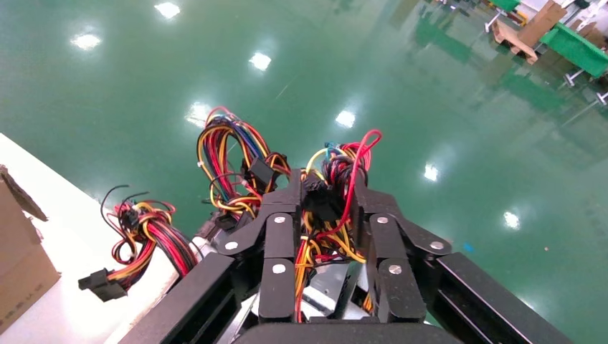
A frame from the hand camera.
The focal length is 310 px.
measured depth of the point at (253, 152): 28.9 centimetres
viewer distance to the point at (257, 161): 28.0 centimetres
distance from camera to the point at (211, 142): 29.7 centimetres
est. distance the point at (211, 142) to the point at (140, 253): 11.5 centimetres
